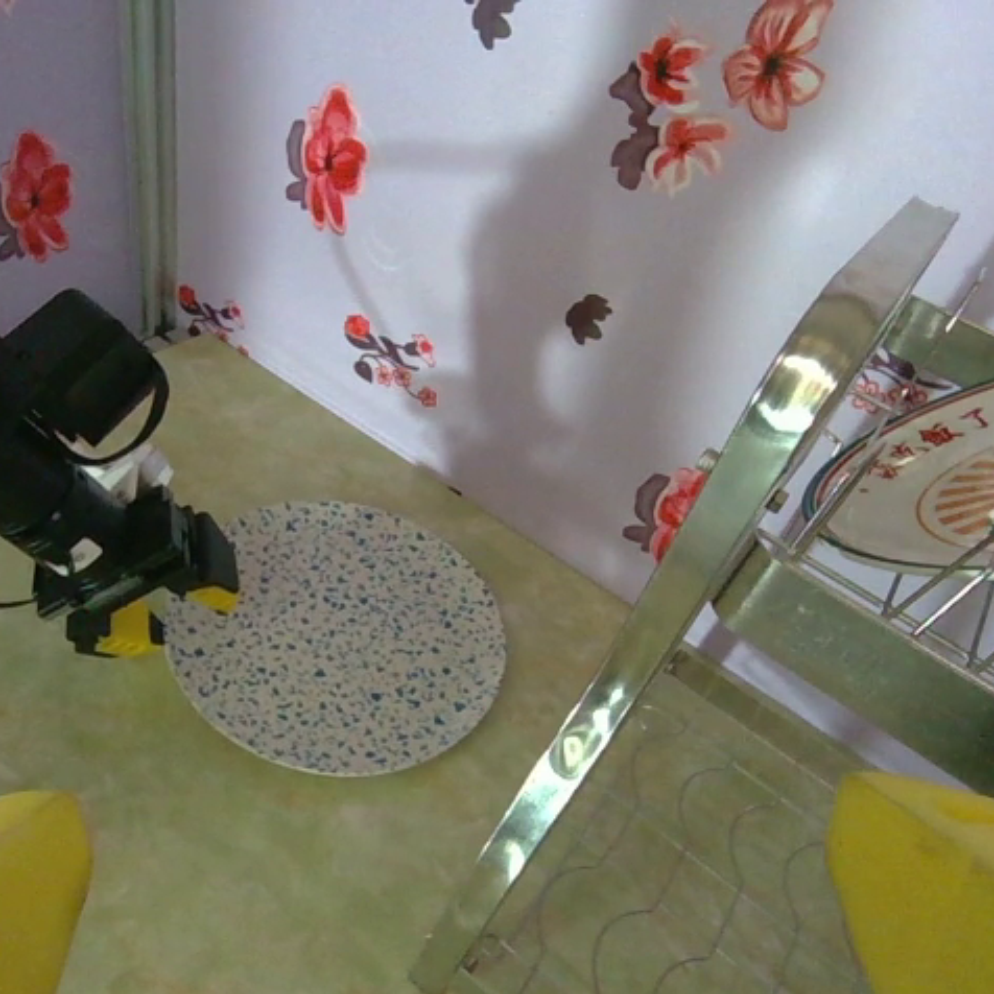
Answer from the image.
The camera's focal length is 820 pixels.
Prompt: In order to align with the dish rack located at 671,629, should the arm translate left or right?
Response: Right

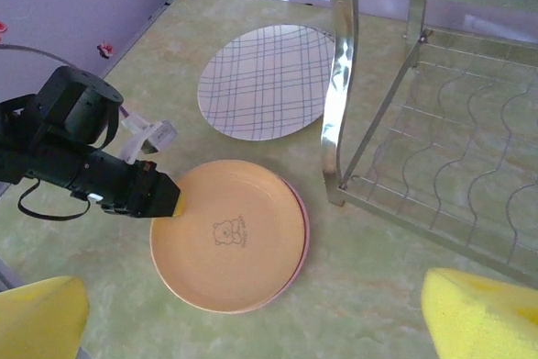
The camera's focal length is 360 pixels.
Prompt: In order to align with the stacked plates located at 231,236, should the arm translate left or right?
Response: Left

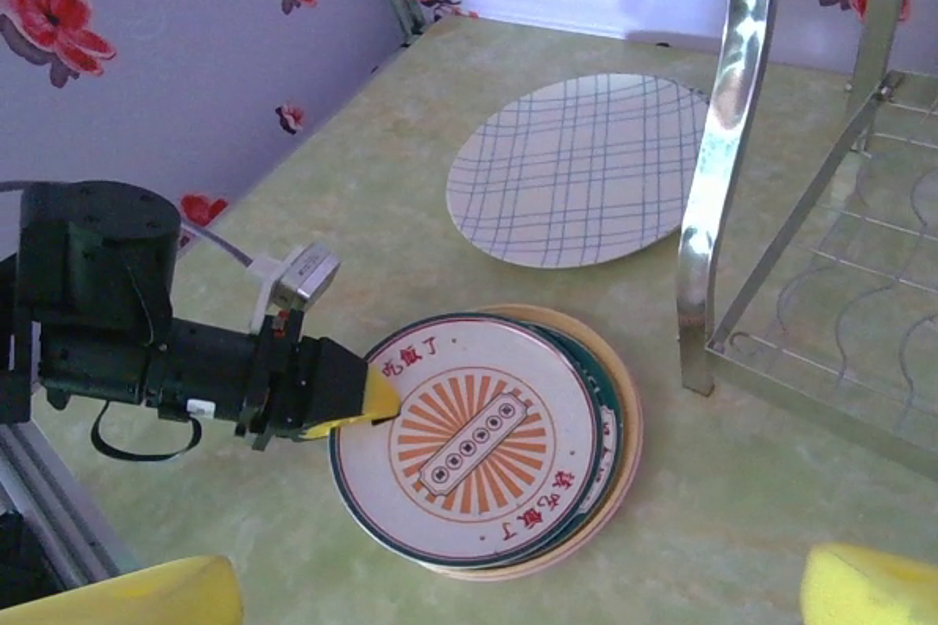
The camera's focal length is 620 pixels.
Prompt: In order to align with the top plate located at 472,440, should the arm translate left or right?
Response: Left

